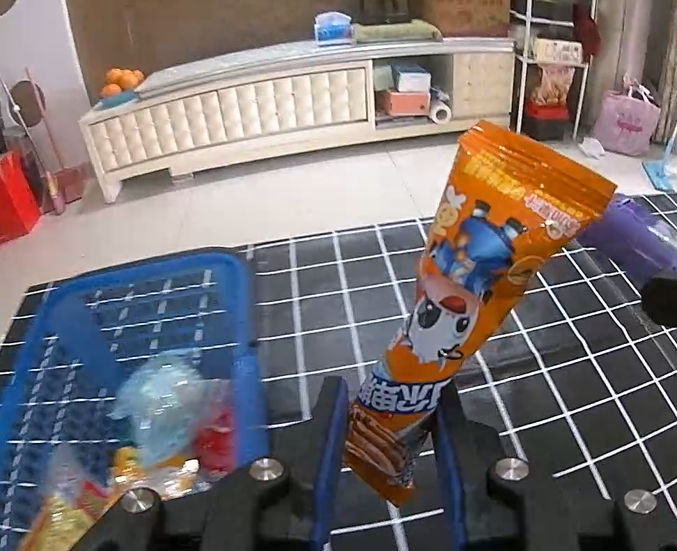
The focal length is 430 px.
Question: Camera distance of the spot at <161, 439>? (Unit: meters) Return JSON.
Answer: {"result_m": 0.234}

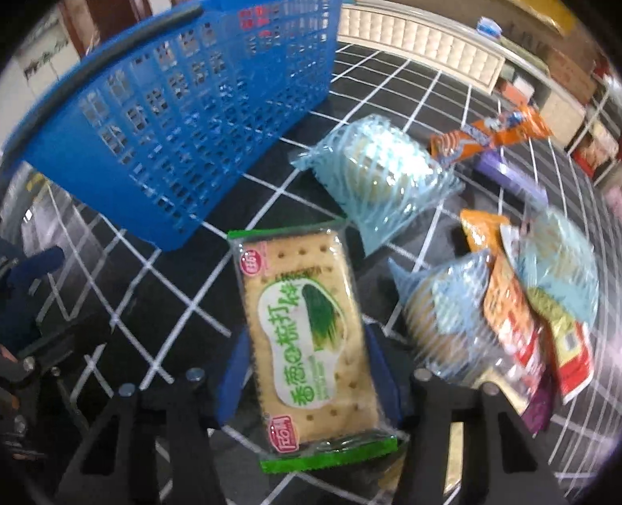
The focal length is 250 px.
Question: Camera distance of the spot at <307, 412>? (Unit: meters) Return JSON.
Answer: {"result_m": 0.096}

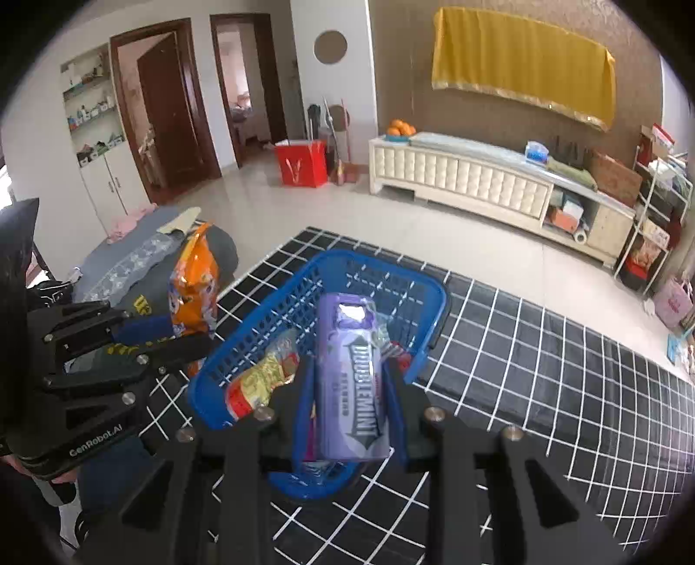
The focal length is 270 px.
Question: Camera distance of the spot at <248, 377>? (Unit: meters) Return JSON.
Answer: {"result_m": 0.242}

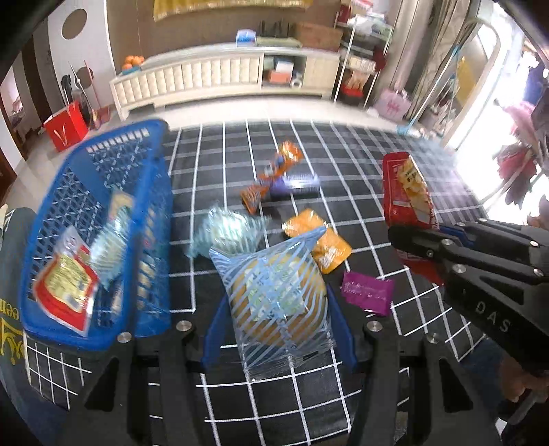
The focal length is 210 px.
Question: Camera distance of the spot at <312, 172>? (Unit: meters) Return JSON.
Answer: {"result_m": 0.383}

